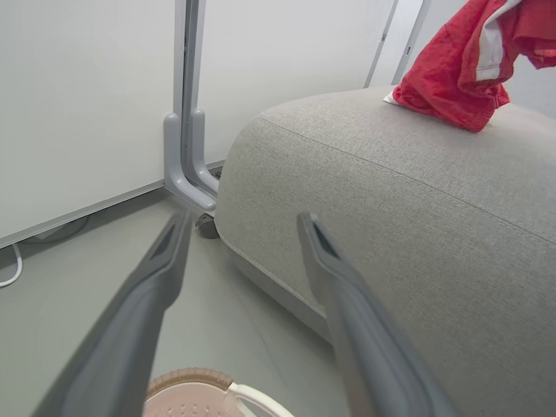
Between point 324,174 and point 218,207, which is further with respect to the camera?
point 218,207

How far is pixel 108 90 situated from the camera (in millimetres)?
465

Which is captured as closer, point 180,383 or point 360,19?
point 180,383

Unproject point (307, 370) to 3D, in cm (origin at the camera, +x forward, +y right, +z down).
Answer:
(46.2, 4.6, 25.9)

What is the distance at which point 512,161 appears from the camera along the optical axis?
1.088ft

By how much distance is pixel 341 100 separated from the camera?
1.490 feet

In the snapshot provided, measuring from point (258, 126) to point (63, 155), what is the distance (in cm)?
34.6

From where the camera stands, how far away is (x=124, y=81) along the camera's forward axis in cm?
48.1

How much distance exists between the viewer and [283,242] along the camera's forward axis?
398 mm

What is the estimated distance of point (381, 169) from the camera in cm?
31.9

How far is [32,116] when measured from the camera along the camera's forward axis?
38.7 centimetres

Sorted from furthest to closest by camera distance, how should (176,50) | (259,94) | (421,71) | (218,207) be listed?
(259,94) → (176,50) → (218,207) → (421,71)

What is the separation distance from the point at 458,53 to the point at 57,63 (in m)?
0.56

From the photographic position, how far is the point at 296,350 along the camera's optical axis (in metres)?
0.48

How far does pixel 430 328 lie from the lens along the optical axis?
31.3cm

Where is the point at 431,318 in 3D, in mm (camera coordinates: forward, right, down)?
(309, 160, 114)

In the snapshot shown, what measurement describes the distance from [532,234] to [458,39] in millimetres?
250

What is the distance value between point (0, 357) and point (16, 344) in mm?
24

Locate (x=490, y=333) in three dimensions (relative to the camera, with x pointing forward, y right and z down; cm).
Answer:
(27.9, 20.0, 11.8)

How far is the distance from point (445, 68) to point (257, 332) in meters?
0.48

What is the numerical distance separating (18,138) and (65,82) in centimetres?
11.2

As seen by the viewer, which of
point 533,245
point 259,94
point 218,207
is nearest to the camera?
point 533,245

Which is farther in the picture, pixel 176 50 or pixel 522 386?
pixel 176 50
